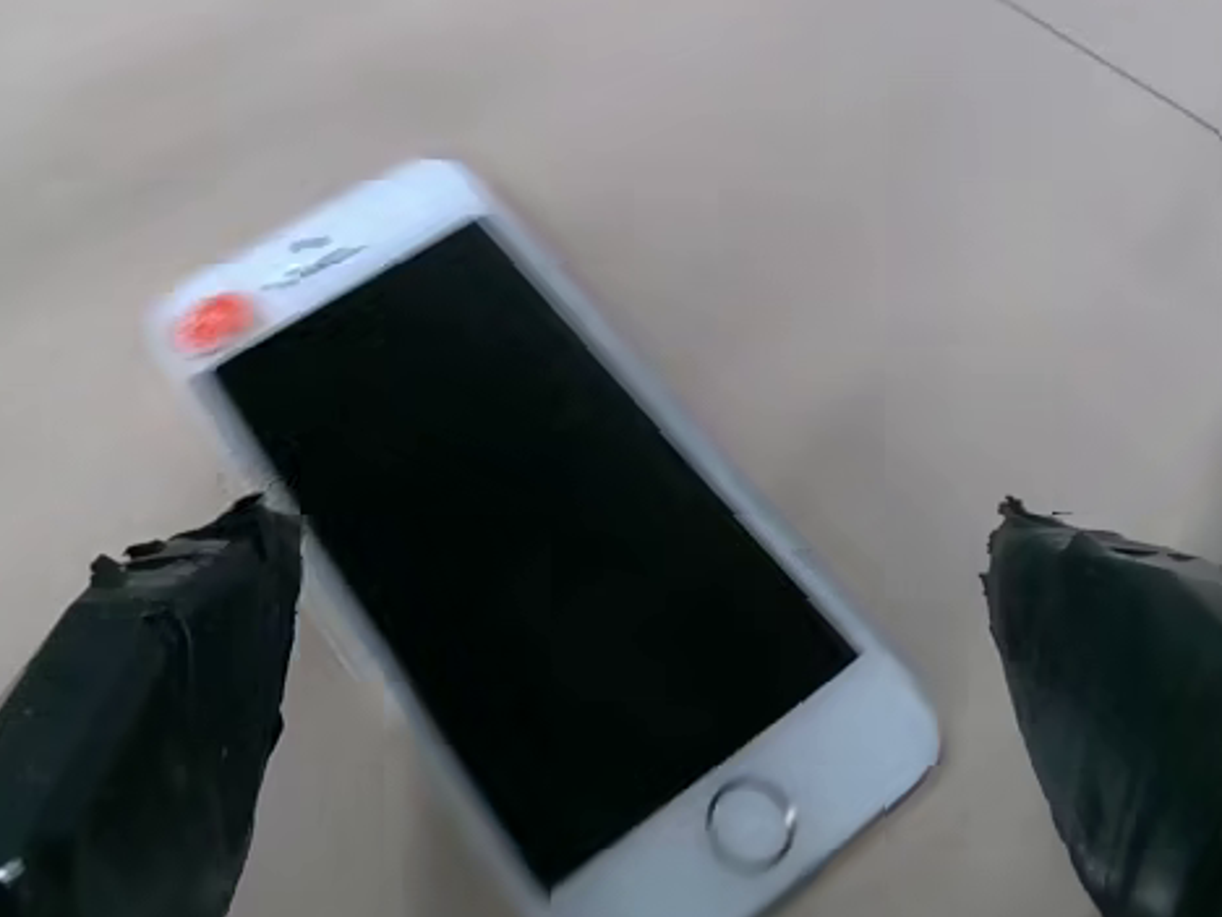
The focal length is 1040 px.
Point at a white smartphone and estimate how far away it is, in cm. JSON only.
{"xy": [437, 340], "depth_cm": 15.1}
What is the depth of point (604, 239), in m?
0.157
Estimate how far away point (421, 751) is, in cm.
12.0
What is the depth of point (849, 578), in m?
0.128
